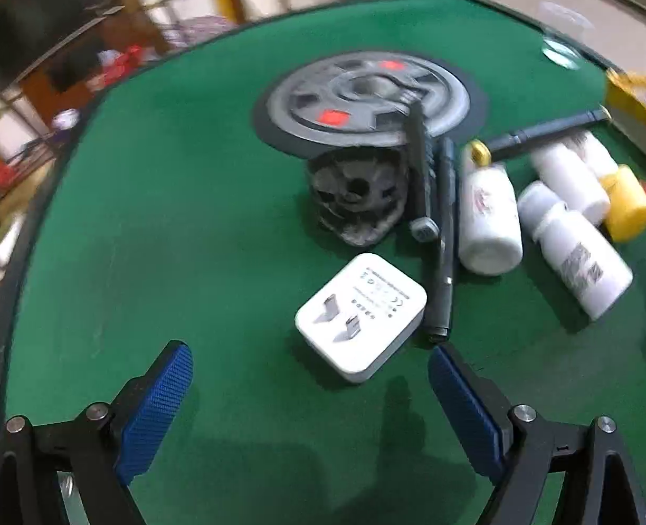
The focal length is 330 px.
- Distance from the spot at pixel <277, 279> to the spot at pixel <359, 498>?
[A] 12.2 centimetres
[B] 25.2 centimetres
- [A]
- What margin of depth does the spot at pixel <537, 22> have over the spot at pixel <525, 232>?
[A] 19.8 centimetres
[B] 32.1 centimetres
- [A]
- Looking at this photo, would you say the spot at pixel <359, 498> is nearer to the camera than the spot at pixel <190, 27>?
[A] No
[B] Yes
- [B]
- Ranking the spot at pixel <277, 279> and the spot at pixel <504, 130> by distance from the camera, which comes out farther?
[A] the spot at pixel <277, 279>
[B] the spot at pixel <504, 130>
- [B]
